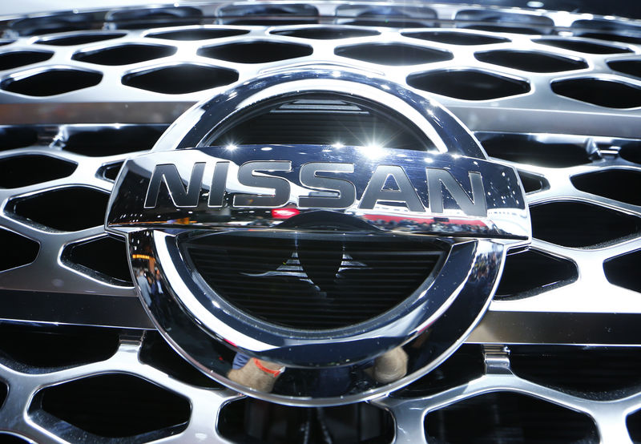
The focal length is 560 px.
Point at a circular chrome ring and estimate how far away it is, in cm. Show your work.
Pixel: (292, 348)
Edges: (106, 223), (501, 268)
Apparent size = √((501 - 106)² + (268 - 223)²) = 398 px
True size ≈ 18.3 cm
Depth = focal length · true size / apparent size = 560 · 18.3 / 398 = 25.7 cm
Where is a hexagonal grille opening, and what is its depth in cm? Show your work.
Pixel: (508, 421)
Edges: (426, 419), (593, 424)
Apparent size = √((593 - 426)² + (424 - 419)²) = 167 px
True size ≈ 8.6 cm
Depth = focal length · true size / apparent size = 560 · 8.6 / 167 = 28.8 cm
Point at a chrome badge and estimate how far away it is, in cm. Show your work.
Pixel: (317, 235)
Edges: (109, 228), (529, 232)
Apparent size = √((529 - 109)² + (232 - 228)²) = 420 px
True size ≈ 19.5 cm
Depth = focal length · true size / apparent size = 560 · 19.5 / 420 = 26.0 cm
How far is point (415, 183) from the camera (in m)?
0.26
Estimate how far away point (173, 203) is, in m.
0.26
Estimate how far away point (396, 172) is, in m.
0.26
